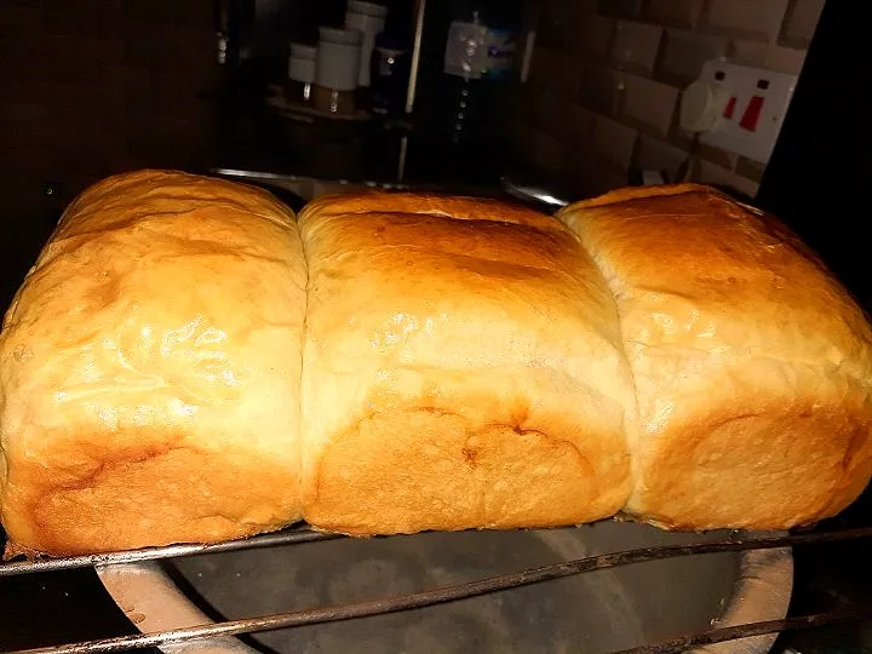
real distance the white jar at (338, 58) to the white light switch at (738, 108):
85 centimetres
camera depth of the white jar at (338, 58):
177 centimetres
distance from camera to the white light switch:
117 centimetres
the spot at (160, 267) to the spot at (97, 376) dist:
9 centimetres
